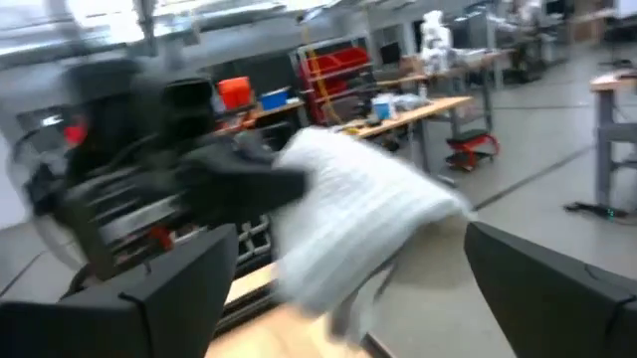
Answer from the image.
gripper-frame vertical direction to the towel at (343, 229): down
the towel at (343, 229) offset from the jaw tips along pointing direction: 4 cm
